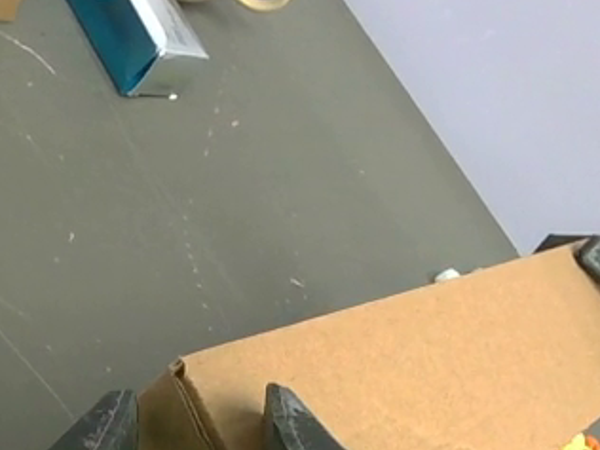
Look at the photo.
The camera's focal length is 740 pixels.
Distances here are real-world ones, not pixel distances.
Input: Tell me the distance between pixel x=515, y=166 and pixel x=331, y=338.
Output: The real-world distance between pixel x=515, y=166 and pixel x=331, y=338 is approximately 66.3 centimeters.
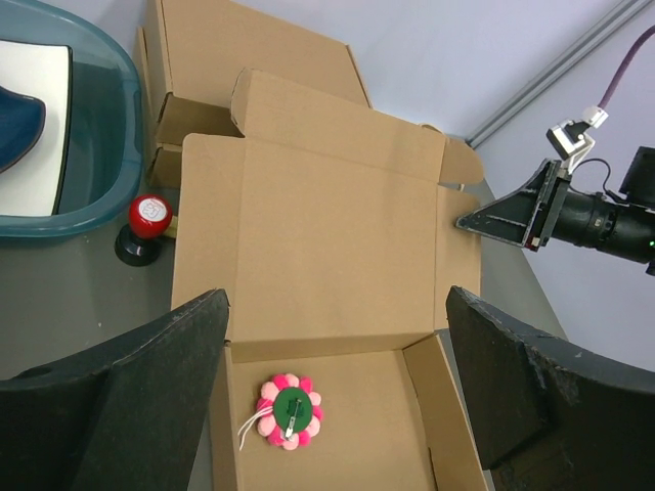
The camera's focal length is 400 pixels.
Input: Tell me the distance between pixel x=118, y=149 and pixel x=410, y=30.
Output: The real-world distance between pixel x=118, y=149 and pixel x=410, y=30 is approximately 47.2 centimeters.
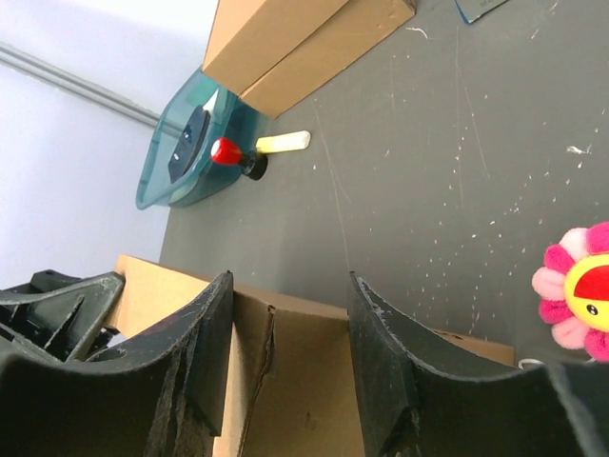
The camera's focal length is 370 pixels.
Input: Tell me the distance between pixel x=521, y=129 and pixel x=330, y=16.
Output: The real-world distance between pixel x=521, y=129 and pixel x=330, y=16 is approximately 24.1 centimeters.
